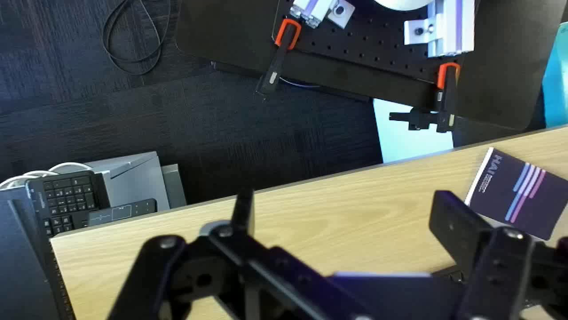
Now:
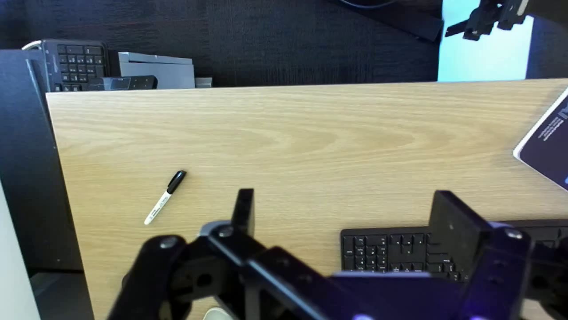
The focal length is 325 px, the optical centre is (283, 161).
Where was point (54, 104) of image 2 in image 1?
[62, 247]
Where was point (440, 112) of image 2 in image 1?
[404, 185]
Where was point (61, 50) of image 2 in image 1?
[48, 186]
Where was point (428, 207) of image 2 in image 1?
[413, 262]
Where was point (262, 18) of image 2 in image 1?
[217, 103]
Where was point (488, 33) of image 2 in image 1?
[426, 128]
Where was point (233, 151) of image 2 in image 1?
hidden
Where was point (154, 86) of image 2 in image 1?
[156, 208]
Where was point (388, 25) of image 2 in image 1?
[327, 93]
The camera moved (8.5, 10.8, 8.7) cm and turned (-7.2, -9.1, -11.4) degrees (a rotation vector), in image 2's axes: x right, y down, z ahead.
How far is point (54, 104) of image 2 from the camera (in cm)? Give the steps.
Match in image 1: (62, 247)
Lens distortion: small
Without the rotation = (62, 247) rotated by (7.2, 9.1, 11.4) degrees = (126, 164)
Shift in x = 126 - 54 = 72 px
Pixels from centre = 126 - 283 = -157 px
Depth = (focal length * move right - pixels from centre * move ahead) / shift = (325 * 8.5 - (-157) * 8.7) / 72 = (2762.5 - (-1365.9)) / 72 = 4128.4 / 72 = 57.3 cm
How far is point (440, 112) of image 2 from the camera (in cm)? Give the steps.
Match in image 1: (404, 185)
Lens distortion: small
Without the rotation = (404, 185) rotated by (7.2, 9.1, 11.4) degrees = (462, 175)
Shift in y = 175 - 112 = 63 px
Pixels from centre = 175 - 161 = 14 px
Depth = (focal length * move down - pixels from centre * move ahead) / shift = (325 * 10.8 - 14 * 8.7) / 63 = (3510 - 121.8) / 63 = 3388.2 / 63 = 53.8 cm
